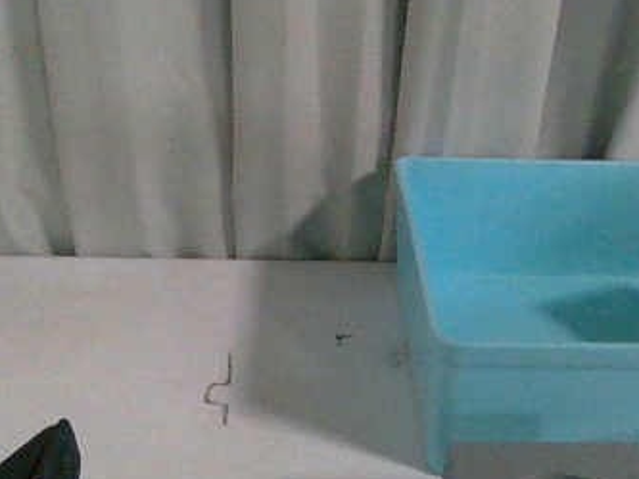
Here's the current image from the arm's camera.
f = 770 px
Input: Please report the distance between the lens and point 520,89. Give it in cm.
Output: 56 cm
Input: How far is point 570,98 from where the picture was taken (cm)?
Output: 59 cm
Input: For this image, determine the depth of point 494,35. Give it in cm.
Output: 54 cm
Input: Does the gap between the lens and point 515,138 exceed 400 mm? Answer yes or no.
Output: Yes
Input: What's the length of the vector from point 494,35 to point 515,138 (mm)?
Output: 87 mm
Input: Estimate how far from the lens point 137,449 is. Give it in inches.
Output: 18 in
